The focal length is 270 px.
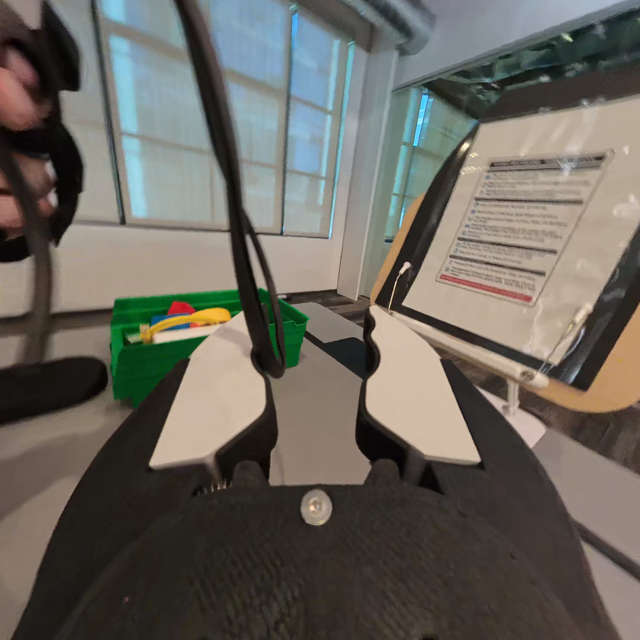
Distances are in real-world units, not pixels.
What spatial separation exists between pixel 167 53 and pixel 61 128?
3015 mm

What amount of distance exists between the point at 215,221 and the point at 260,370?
120.03 inches

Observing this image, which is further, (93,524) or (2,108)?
(2,108)

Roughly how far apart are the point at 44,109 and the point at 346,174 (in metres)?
3.730

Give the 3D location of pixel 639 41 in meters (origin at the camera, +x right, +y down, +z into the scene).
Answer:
(2.789, -2.434, 2.343)

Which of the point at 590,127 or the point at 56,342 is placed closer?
the point at 590,127

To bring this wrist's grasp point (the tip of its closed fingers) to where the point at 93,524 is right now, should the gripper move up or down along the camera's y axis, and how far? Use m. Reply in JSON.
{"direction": "down", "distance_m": 0.046}

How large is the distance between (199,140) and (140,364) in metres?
2.851

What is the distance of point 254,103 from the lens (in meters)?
2.612

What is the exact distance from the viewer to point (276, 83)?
8.723ft

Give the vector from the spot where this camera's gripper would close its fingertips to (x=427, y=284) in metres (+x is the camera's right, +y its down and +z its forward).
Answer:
(0.165, -0.047, 0.265)

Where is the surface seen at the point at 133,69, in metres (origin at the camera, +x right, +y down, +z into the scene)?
(-1.435, -1.927, 2.066)

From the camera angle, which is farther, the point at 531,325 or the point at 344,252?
the point at 344,252

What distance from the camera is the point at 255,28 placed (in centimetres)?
241.0

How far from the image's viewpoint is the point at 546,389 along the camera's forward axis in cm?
28.4

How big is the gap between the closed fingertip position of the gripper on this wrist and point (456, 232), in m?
0.340

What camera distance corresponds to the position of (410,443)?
65 mm

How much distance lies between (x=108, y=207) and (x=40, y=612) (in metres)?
2.961

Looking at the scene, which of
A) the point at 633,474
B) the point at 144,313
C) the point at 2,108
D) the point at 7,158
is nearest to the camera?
the point at 2,108

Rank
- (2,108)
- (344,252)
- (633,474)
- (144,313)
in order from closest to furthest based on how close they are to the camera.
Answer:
(2,108)
(633,474)
(144,313)
(344,252)

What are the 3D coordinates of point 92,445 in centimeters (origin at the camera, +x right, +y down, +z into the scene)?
(-26.5, 14.6, 31.3)

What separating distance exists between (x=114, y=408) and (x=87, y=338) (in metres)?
0.263

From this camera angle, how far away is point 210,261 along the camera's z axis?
2.796 metres

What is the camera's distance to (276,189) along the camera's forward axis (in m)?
3.020

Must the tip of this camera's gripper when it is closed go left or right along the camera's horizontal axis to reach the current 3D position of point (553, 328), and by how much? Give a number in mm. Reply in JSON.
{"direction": "right", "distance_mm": 255}

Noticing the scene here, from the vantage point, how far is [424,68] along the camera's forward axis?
8.709 feet

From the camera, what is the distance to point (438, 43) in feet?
8.269
